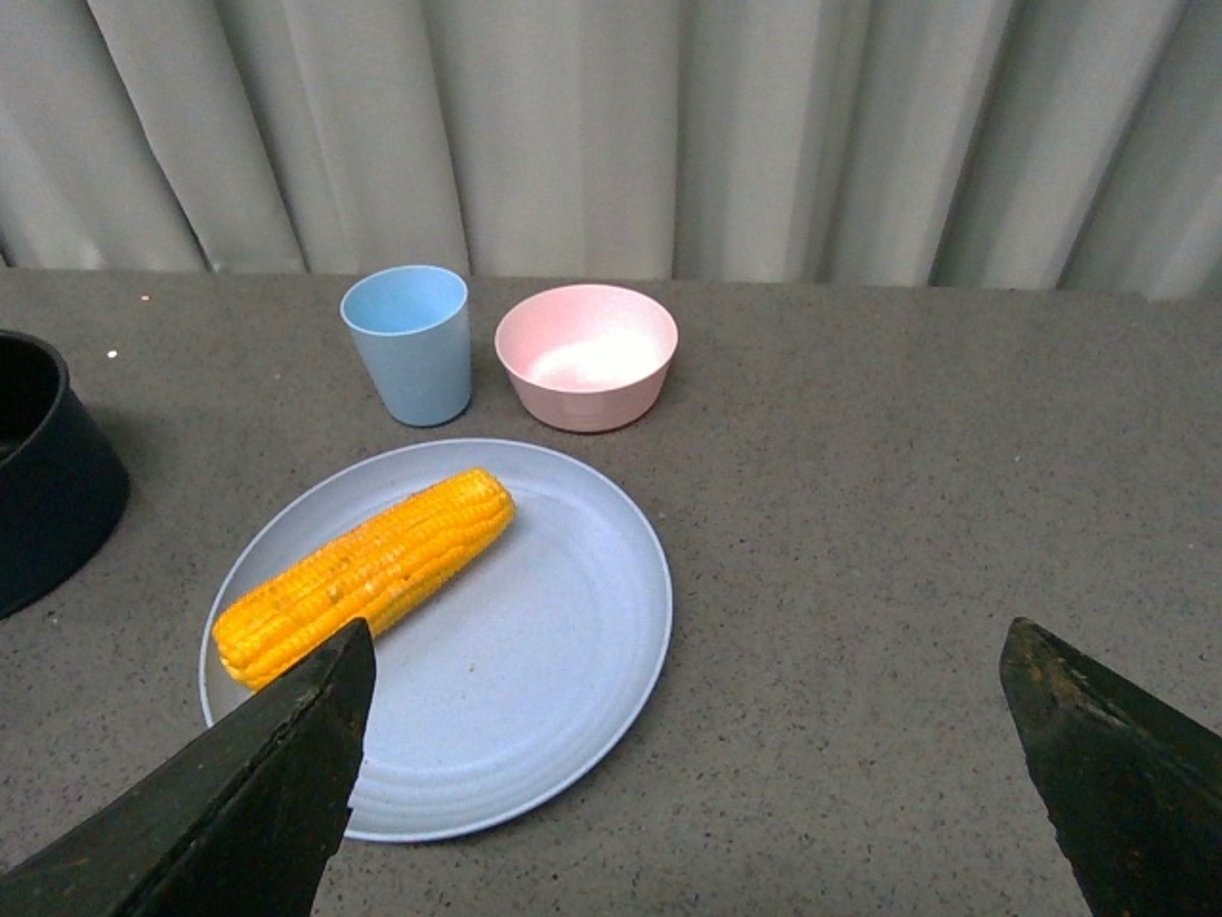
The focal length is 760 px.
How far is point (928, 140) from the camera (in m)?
0.56
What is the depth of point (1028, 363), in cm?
54.9
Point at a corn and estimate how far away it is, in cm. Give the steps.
Location: (375, 574)
Edge pixels: (225, 668), (508, 493)
Apparent size = √((508 − 225)² + (668 − 493)²) = 333 px
Real size ≈ 15.4 cm
Depth = focal length × real size ÷ apparent size = 760 × 15.4 ÷ 333 = 35.1 cm
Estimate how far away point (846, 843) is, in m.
0.31
